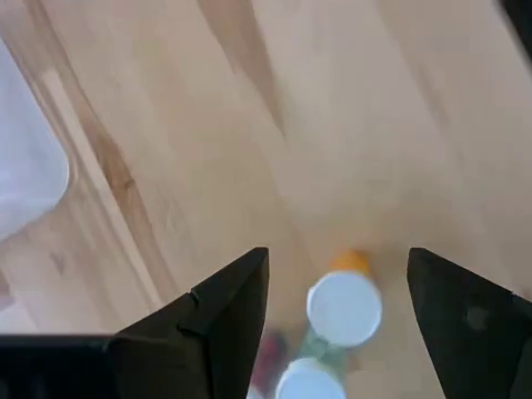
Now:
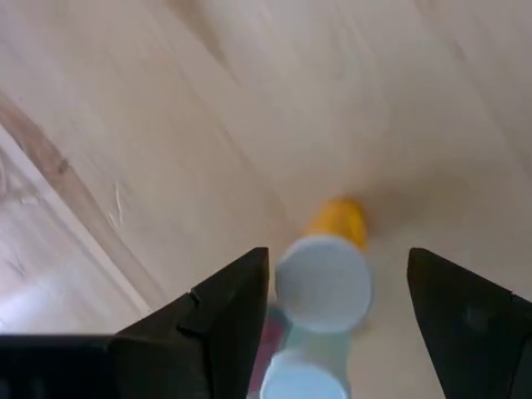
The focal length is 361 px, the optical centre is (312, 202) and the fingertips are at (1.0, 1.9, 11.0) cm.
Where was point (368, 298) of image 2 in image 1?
[376, 323]
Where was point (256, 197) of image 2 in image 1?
[287, 236]
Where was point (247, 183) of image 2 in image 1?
[282, 224]
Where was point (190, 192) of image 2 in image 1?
[231, 223]
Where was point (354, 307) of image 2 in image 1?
[365, 325]
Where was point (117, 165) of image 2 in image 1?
[175, 190]
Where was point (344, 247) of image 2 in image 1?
[358, 280]
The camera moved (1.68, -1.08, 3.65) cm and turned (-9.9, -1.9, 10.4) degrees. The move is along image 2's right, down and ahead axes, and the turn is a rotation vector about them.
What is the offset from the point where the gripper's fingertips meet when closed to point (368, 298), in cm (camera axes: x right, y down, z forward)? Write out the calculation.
Match in image 1: (376, 323)
Lens distortion: small
Corrected for the turn = (376, 323) rotated by (9.9, 1.9, -10.4) degrees = (400, 244)
Parallax in y = 244 − 298 = -54 px
Pixels from centre = 244 − 202 = 42 px
Depth = (focal length × move down − pixels from centre × move ahead) / parallax = (361 × (-1.08) − 42 × 3.65) / (-54) = (-389.88 − 153.3) / (-54) = -543.18 / (-54) = 10.1 cm
Right of the camera = (x − centre x) × depth / focal length = (368 − 312) × 10.1 / 361 = 1.6 cm
Down from the camera = (y − centre y) × depth / focal length = (298 − 202) × 10.1 / 361 = 2.7 cm
From the fingertips = (right, down, depth) − fingertips = (1.6, 2.7, 10.1) − (1.0, 1.9, 11.0) = (0.6, 0.8, -0.9) cm
Is that point where the fingertips would close? yes
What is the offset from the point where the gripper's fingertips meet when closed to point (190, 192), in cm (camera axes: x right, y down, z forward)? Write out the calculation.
Match in image 1: (231, 223)
Lens distortion: small
Corrected for the turn = (231, 223) rotated by (9.9, 1.9, -10.4) degrees = (243, 174)
Parallax in x = 243 − 190 = 53 px
Pixels from centre = 243 − 312 = -69 px
Depth = (focal length × move right − pixels from centre × move ahead) / parallax = (361 × 1.68 − (-69) × 3.65) / 53 = (606.48 − (-251.85)) / 53 = 858.33 / 53 = 16.2 cm
Right of the camera = (x − centre x) × depth / focal length = (190 − 312) × 16.2 / 361 = -5.5 cm
Down from the camera = (y − centre y) × depth / focal length = (192 − 202) × 16.2 / 361 = -0.4 cm
From the fingertips = (right, down, depth) − fingertips = (-5.5, -0.4, 16.2) − (1.0, 1.9, 11.0) = (-6.5, -2.3, 5.2) cm
Is that point where the fingertips would close? no
